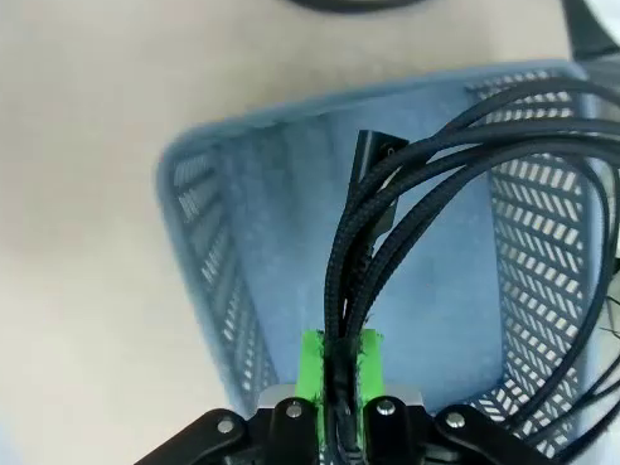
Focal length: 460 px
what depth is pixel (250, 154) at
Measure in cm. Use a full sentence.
Pixel (250, 154) is at a depth of 31.3 centimetres.

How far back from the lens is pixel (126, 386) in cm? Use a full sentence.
Looking through the camera, pixel (126, 386) is about 35.8 centimetres away.

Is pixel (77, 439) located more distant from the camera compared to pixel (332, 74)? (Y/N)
Y.

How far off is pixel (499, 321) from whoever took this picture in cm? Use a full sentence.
From the lens, pixel (499, 321) is about 37.4 centimetres away.

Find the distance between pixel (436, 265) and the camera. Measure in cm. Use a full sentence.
The camera sees pixel (436, 265) at a depth of 35.3 centimetres.

